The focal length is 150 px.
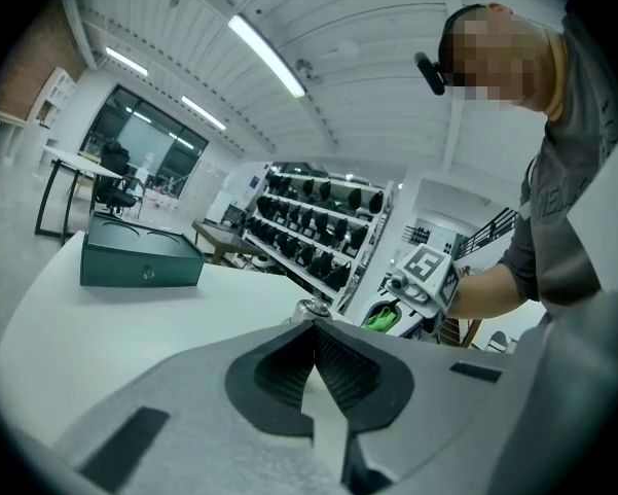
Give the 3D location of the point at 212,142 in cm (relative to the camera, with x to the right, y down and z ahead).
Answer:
(-287.6, -309.6, 360.1)

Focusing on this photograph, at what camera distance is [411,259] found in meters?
0.223

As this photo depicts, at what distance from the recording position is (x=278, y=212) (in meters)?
2.340

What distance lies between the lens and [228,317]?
0.279 meters

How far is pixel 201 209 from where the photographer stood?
397.0 centimetres

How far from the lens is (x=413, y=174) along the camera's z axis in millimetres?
1817

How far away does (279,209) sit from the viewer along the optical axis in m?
2.228

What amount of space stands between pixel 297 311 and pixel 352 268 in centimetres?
142.1

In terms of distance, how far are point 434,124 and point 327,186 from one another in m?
1.562

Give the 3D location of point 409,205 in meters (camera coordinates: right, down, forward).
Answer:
(1.348, -0.557, 1.818)

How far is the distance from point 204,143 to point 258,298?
5.465 metres

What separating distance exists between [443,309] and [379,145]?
2.724 metres

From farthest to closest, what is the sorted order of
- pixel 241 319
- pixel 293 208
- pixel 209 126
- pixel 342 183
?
pixel 209 126 → pixel 293 208 → pixel 342 183 → pixel 241 319

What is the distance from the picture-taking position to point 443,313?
0.586 feet

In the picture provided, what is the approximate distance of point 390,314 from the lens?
0.218m

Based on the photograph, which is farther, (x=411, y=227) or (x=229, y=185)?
(x=411, y=227)

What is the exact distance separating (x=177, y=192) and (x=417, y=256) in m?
5.532

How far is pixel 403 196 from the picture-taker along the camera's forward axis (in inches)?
72.85

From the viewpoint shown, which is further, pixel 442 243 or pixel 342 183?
pixel 442 243

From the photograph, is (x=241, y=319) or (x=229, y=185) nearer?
(x=241, y=319)

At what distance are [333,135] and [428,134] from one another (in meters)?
1.528

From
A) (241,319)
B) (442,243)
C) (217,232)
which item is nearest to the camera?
(241,319)

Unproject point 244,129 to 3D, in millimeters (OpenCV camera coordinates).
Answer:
(-1455, -2642, 2792)
